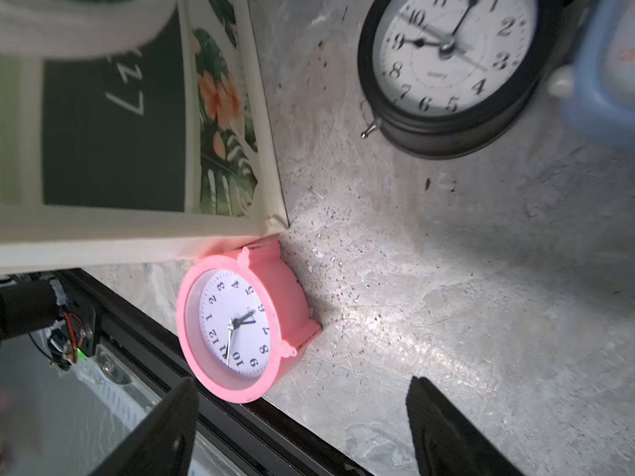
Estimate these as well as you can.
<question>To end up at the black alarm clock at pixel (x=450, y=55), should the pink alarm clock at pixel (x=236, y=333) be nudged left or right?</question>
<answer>right</answer>
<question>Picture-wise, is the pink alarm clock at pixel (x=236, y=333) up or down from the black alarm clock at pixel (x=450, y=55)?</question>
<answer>down</answer>
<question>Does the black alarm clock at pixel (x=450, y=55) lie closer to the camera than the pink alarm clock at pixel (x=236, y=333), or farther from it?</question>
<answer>closer</answer>
